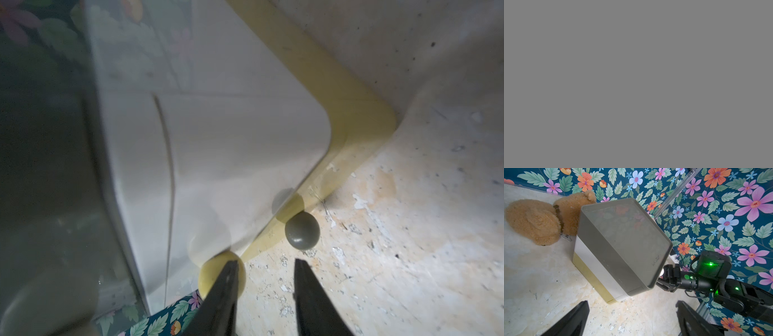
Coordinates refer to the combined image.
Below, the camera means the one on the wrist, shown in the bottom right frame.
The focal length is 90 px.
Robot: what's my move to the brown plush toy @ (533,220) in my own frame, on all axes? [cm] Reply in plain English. Move 24.1 centimeters left, 5.3 centimeters up and 17.0 centimeters forward.
